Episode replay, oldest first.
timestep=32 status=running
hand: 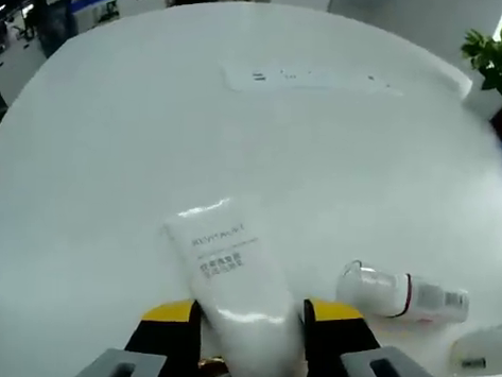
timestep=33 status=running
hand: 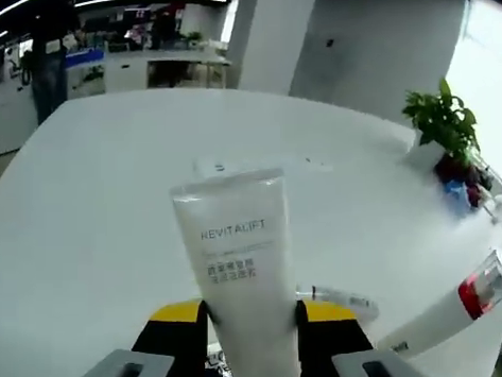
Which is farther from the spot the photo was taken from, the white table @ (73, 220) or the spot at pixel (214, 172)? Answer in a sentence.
It would be the spot at pixel (214, 172).

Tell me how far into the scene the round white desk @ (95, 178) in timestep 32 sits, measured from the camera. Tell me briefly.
Roughly 15.8 cm from the viewpoint.

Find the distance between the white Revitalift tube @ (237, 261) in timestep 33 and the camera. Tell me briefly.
8.8 cm, roughly.

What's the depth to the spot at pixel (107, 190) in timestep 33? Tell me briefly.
Depth: 28.9 cm.

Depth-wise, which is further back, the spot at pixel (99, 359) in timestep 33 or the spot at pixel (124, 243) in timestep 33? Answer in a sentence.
The spot at pixel (124, 243) in timestep 33 is further.

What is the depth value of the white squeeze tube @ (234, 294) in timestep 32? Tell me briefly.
Maybe 10.5 cm.

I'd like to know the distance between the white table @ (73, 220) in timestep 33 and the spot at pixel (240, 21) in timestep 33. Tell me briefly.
Roughly 275.0 cm in a straight line.

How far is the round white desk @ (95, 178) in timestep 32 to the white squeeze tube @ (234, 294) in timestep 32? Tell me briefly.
Around 14.8 cm.

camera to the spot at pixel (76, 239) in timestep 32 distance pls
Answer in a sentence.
The spot at pixel (76, 239) in timestep 32 sits about 12.8 cm away.

